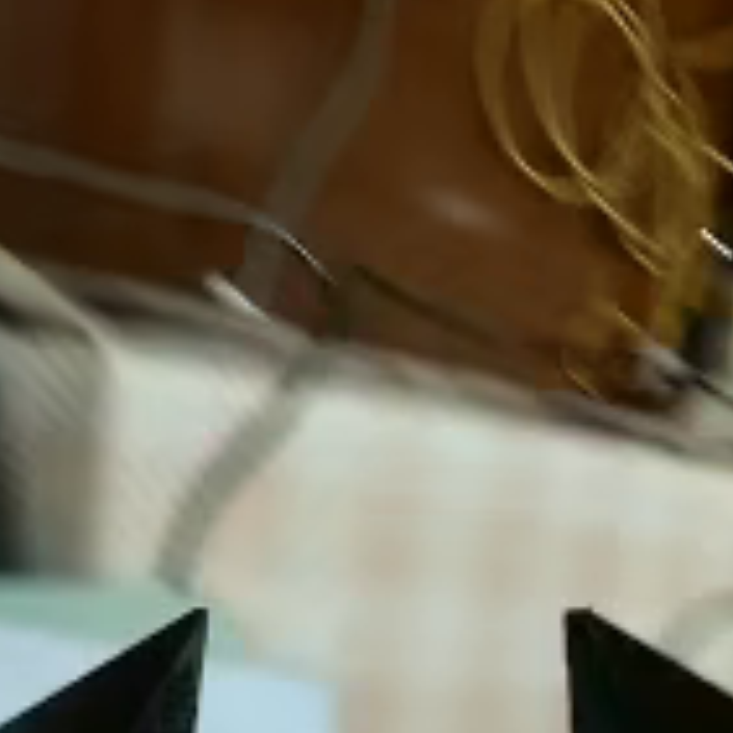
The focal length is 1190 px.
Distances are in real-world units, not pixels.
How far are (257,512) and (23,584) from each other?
93mm

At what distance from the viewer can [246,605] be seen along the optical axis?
1.464 feet

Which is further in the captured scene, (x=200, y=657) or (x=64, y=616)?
(x=64, y=616)

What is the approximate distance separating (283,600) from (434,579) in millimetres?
85

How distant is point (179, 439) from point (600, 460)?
0.815 feet

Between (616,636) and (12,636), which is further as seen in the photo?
(12,636)

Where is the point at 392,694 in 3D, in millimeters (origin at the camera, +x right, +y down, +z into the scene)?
(11, 141, 509)

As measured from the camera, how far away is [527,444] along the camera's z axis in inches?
21.54

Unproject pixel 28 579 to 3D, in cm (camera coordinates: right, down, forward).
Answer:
(-11.0, 7.0, 38.7)

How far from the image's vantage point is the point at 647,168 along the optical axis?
85.2cm

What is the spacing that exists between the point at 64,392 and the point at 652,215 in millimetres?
572

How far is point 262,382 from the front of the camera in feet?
1.444

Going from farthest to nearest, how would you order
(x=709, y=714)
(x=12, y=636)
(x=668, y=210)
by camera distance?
1. (x=668, y=210)
2. (x=12, y=636)
3. (x=709, y=714)

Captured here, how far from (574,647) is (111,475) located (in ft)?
0.805

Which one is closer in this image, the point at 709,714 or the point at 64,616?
the point at 709,714

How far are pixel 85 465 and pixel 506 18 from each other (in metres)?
0.480

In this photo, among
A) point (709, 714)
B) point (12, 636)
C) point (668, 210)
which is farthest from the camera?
point (668, 210)

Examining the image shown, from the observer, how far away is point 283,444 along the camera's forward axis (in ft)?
1.470

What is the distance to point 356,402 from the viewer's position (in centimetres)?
47.2

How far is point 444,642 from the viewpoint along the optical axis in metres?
0.526

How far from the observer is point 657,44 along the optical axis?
820 mm

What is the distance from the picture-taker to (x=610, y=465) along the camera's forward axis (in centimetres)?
59.3

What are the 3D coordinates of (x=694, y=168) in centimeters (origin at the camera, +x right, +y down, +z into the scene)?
(23.3, -14.0, 85.4)
